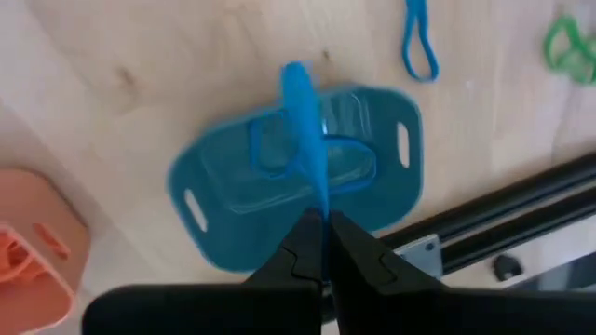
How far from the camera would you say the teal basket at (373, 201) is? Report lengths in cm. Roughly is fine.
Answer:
24 cm
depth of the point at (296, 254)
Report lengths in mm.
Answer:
70 mm
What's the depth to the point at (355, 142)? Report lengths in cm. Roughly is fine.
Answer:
24 cm
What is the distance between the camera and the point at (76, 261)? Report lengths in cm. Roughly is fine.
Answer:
20 cm
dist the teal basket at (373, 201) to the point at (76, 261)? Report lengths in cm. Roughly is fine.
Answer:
22 cm
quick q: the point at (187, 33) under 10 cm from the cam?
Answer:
No
